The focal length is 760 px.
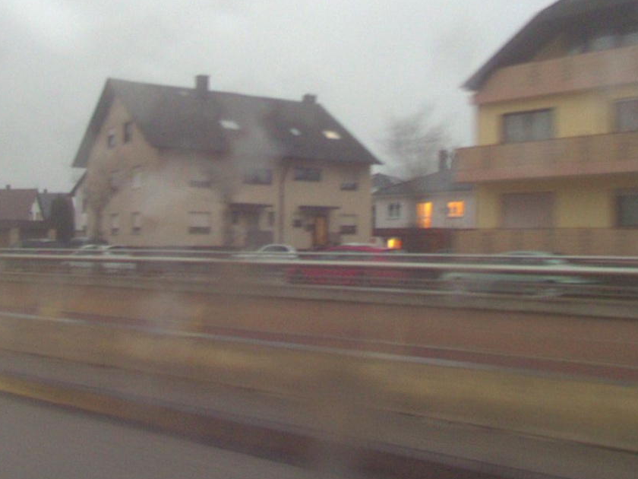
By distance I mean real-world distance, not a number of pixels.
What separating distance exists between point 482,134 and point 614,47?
4.91 metres

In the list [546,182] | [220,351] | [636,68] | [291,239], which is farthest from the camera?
[291,239]

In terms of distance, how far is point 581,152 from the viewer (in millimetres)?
24622

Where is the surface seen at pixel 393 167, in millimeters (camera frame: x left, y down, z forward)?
(-1680, -1621, 17938)

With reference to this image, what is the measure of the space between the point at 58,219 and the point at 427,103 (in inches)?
1559

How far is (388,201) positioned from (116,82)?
28.9 meters

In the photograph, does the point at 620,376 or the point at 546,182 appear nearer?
the point at 620,376

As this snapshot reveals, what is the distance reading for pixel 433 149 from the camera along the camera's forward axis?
17.8 meters

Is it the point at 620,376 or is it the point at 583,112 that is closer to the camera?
the point at 620,376

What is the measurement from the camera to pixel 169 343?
58.9 feet

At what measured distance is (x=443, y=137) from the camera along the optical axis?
702 inches

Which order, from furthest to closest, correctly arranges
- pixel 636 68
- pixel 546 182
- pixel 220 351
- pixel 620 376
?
pixel 546 182 → pixel 636 68 → pixel 220 351 → pixel 620 376

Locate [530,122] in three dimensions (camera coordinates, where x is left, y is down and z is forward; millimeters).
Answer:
(-7167, -3961, 27393)

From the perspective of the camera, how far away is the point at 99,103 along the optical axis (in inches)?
1840

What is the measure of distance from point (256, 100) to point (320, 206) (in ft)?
30.4

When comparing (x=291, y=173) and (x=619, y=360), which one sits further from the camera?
(x=291, y=173)

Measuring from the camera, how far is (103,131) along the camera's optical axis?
48.2 m

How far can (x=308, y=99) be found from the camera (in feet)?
180

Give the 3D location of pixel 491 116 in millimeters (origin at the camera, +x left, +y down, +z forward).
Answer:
(-6040, -4262, 28015)

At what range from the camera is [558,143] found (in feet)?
82.2

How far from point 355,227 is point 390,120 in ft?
103

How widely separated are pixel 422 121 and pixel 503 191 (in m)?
10.9

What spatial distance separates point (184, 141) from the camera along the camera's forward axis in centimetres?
4245
